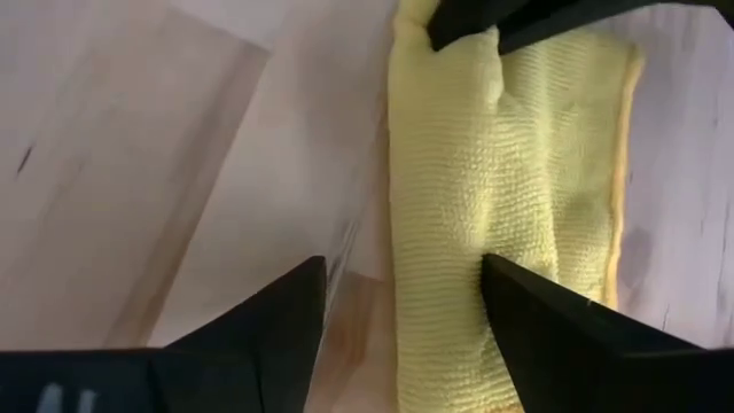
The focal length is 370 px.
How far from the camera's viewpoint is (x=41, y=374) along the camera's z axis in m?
0.036

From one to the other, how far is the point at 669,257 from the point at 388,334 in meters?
0.121

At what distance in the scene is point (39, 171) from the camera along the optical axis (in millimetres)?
92

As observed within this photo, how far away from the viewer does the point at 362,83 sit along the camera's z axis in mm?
120

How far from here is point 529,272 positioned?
0.302ft

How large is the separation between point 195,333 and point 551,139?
122mm

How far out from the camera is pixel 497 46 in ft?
0.376

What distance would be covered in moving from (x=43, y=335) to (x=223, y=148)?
0.062 meters

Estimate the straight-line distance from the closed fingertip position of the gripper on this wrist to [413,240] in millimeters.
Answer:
9

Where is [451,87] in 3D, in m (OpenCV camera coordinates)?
(0.024, -0.036, 0.112)

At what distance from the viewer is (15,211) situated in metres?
0.090

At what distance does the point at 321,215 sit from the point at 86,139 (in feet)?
0.210

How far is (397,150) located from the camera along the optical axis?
0.115m

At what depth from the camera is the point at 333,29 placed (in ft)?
0.393

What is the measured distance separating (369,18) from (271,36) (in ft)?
0.110

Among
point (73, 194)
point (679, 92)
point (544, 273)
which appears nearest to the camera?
point (73, 194)

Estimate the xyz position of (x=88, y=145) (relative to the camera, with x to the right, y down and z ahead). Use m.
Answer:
(-0.073, -0.016, 0.096)

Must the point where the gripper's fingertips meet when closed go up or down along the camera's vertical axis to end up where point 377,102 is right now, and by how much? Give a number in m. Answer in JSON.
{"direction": "up", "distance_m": 0.053}

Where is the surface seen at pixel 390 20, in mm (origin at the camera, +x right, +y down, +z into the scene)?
(7, -64, 126)

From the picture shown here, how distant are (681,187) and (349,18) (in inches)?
5.92

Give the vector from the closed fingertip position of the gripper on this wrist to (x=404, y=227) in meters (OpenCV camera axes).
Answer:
(0.000, -0.013, 0.002)

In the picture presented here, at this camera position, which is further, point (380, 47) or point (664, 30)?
point (664, 30)

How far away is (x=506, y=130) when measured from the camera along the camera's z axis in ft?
0.375

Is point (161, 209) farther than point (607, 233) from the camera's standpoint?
No

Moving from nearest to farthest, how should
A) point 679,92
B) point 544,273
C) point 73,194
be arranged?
1. point 73,194
2. point 544,273
3. point 679,92

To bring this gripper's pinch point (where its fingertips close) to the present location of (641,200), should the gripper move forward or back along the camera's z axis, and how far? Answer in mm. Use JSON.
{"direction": "forward", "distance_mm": 37}

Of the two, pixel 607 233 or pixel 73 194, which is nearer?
pixel 73 194
